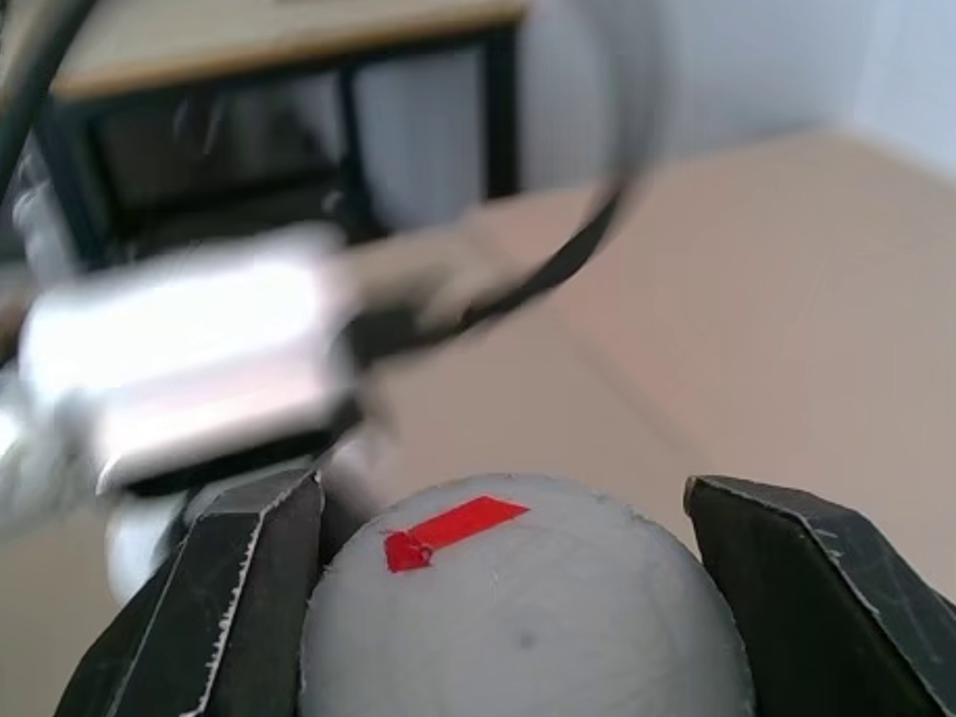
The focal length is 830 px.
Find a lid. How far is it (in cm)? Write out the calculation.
Location: (527, 676)
Edges: (300, 678), (750, 678)
Size in pixels = 750 - 300 = 450 px
True size ≈ 4.4 cm
Depth = focal length · true size / size in pixels = 830 · 4.4 / 450 = 8.1 cm
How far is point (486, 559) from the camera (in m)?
0.087
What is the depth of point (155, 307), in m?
0.127
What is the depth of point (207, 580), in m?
0.070
